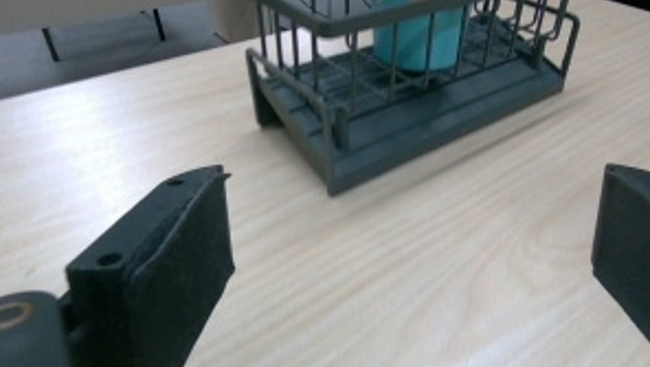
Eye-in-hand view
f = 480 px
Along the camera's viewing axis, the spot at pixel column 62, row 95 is 39.0cm out.
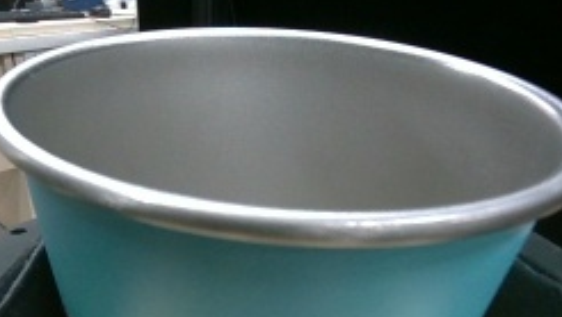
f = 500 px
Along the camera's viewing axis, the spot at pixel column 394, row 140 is 11.7cm out.
